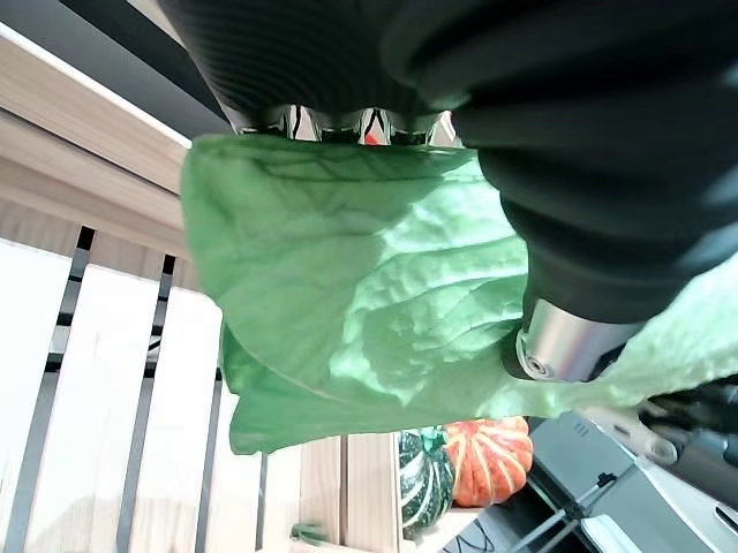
The distance from the camera to the spot at <358, 105> is 83 mm.
From the lens, the spot at <349, 357> is about 103 mm away.
The spot at <239, 176> lies at roughly 92 mm from the camera.
From the lens, the spot at <497, 442> is about 636 mm away.
The depth of the spot at <113, 293> is 342 mm.
